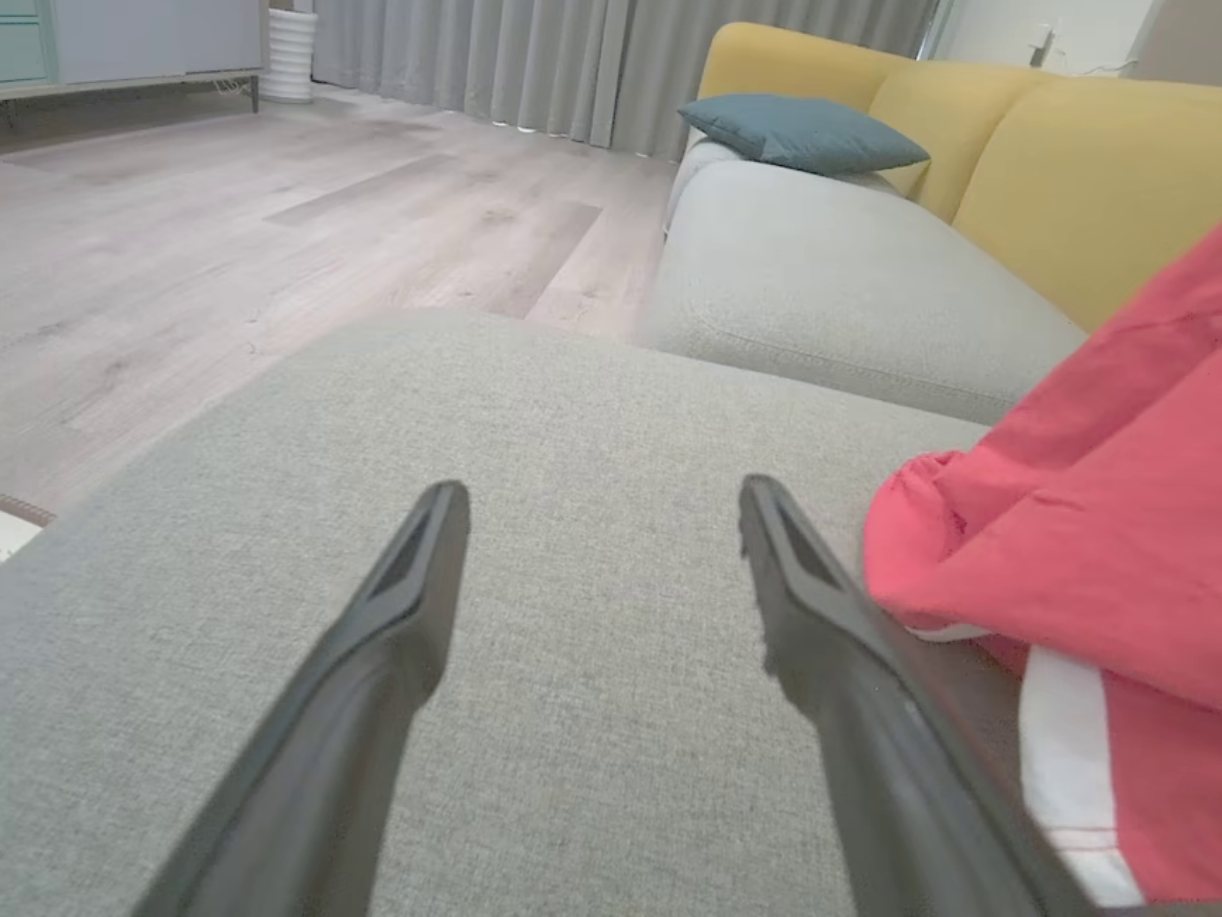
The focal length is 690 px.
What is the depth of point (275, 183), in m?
1.957
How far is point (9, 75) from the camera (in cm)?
166.8
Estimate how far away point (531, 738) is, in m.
0.220
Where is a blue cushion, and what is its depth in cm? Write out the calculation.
Pixel: (803, 133)
Endpoints: (682, 107), (924, 159)
Apparent size = √((924 − 682)² + (159 − 107)²) = 248 px
True size ≈ 64.0 cm
Distance from the camera = focal length × true size ÷ apparent size = 690 × 64.0 ÷ 248 = 178.1 cm
